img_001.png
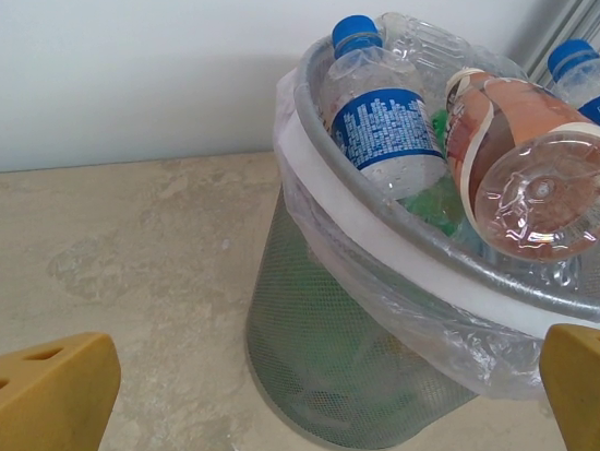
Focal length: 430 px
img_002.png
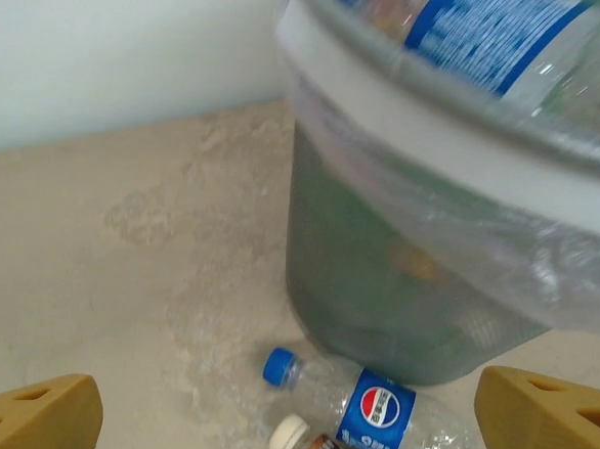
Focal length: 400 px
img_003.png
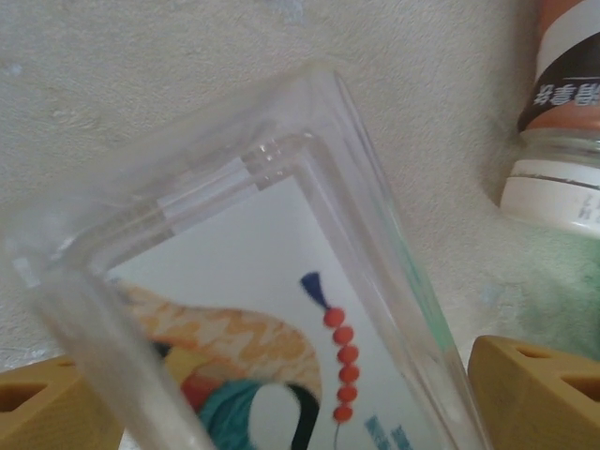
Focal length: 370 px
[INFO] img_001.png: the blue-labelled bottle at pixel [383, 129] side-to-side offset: 30 millimetres right
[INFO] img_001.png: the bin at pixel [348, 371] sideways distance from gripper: 16 millimetres right
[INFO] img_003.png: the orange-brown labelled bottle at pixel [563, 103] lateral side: right
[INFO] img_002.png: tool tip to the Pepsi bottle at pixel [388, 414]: 213 millimetres
